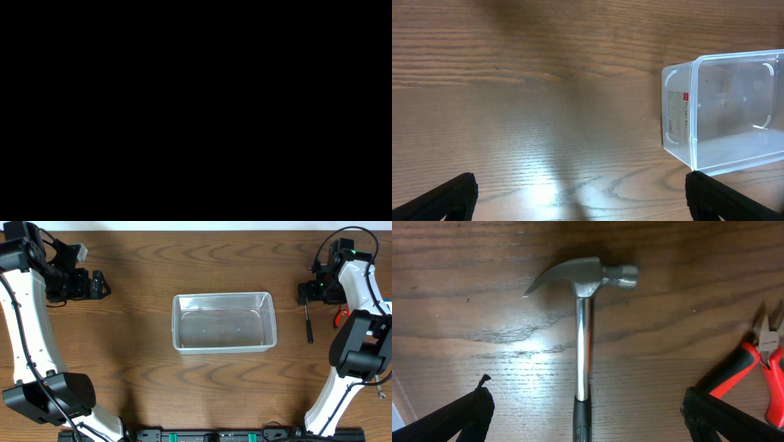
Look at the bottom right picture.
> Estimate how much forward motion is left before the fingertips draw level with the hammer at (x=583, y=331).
It's 52 mm.
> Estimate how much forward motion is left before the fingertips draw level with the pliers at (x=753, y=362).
It's 44 mm.
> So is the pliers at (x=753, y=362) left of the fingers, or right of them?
Looks like right.
